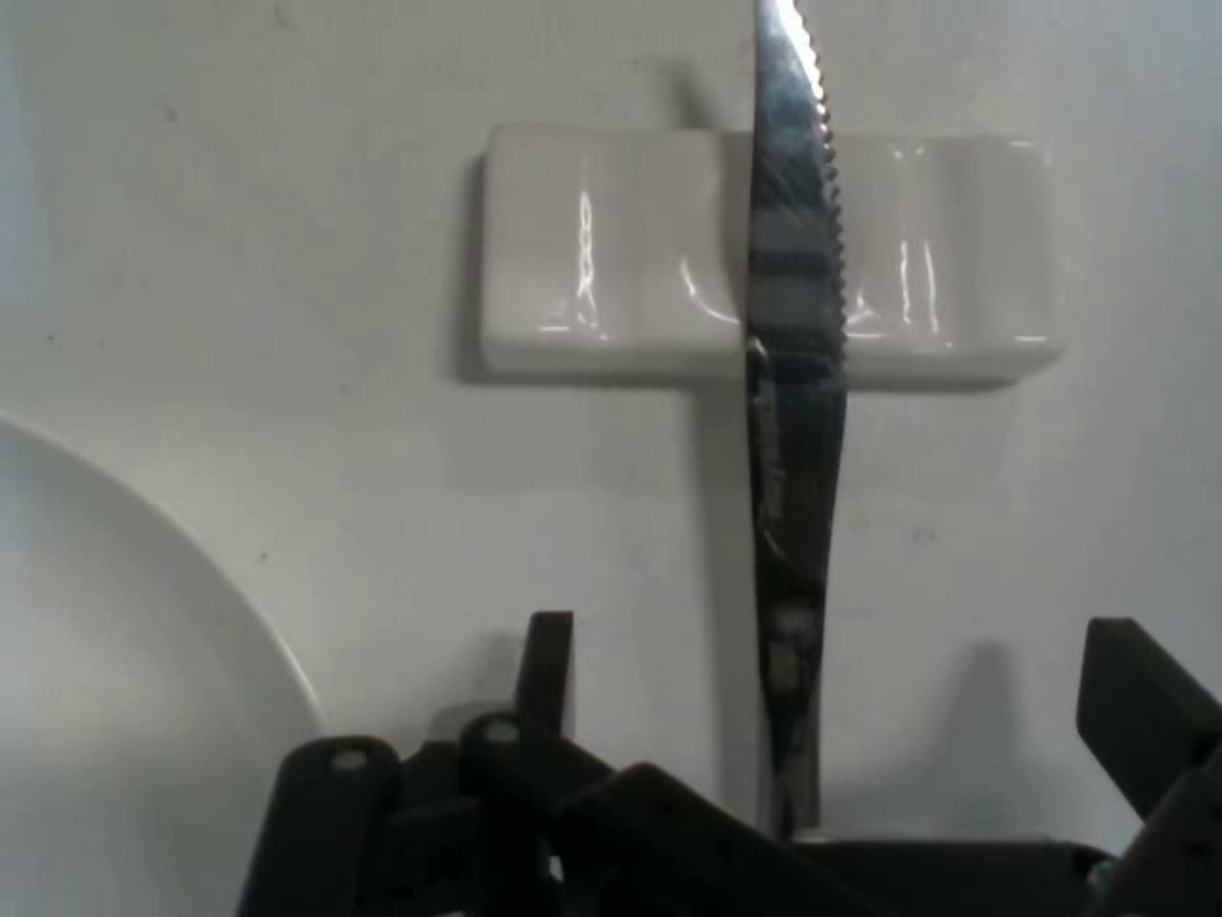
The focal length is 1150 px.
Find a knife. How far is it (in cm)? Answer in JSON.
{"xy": [795, 291], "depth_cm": 20.0}
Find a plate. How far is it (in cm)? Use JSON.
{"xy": [155, 705], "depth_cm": 19.8}
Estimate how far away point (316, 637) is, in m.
0.211
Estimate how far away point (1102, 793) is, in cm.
21.8
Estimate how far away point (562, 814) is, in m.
0.115
